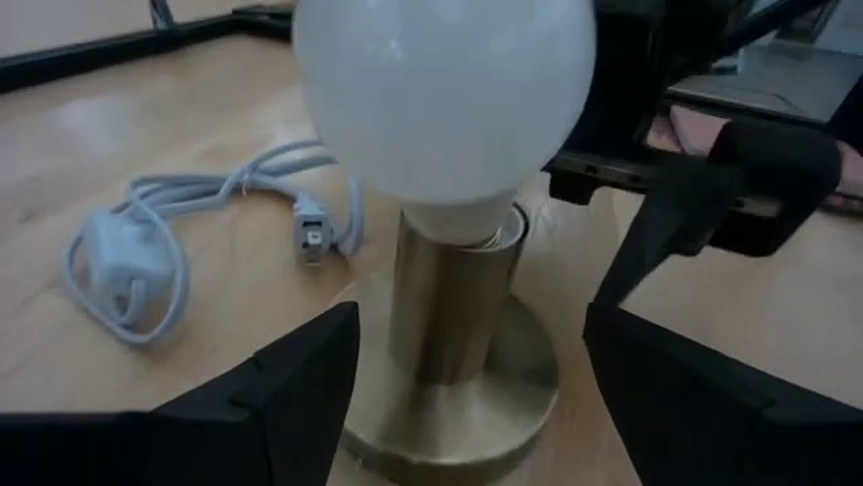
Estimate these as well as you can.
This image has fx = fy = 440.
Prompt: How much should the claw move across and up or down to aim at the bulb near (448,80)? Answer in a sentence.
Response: Move 0.8 centimeters left and 5.7 centimeters up to align with the bulb near (448,80).

